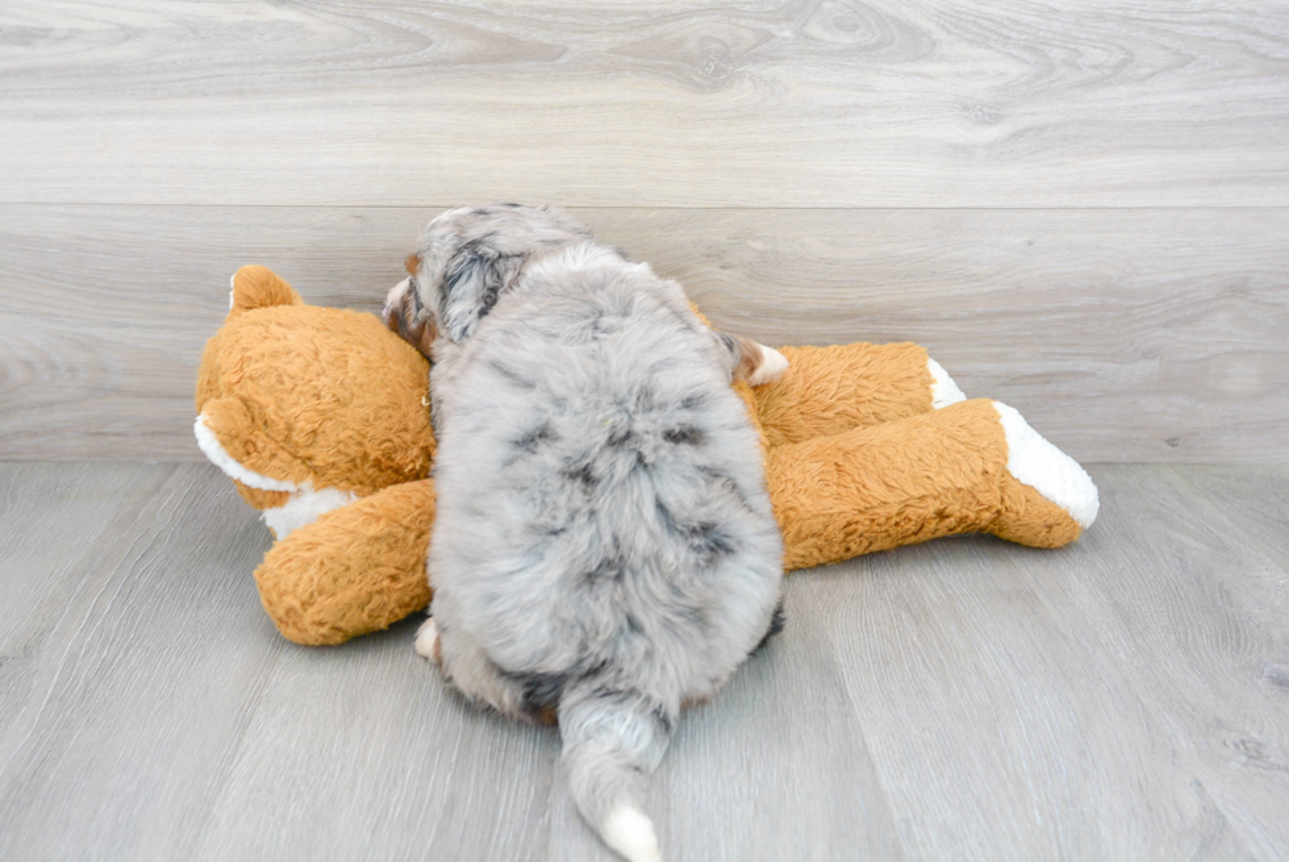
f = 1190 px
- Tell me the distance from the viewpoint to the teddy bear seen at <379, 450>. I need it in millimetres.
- Around 655 millimeters.
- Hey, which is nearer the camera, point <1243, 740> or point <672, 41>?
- Point <1243, 740>.
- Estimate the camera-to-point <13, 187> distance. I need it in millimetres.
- Around 753 millimeters.
